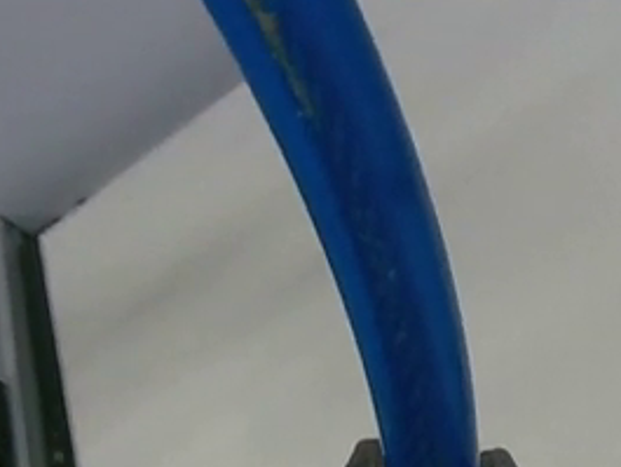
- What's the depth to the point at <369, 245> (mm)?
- approximately 96 mm
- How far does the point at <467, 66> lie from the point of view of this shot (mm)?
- approximately 672 mm
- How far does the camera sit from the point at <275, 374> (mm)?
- approximately 606 mm
